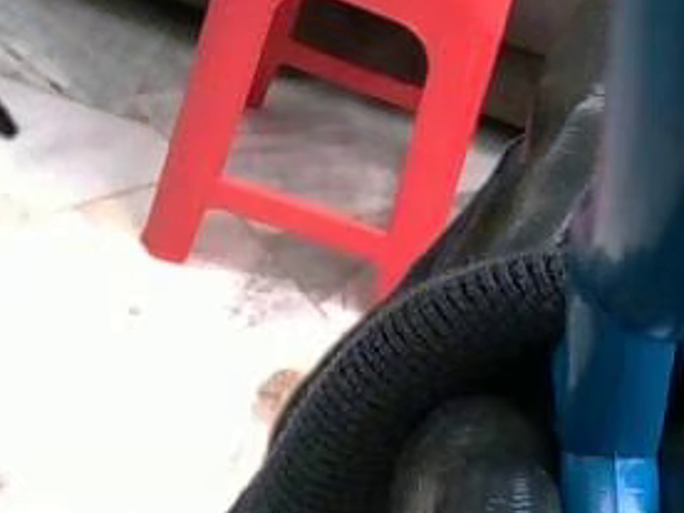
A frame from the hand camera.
Relative to the camera, the point at [85, 229] sits at a depth of 1222mm.
In the depth comparison of the point at [417, 206] and the point at [630, 318], the closer one is the point at [630, 318].
Of the point at [368, 504] and the point at [534, 484], the one farther from the camera is the point at [368, 504].
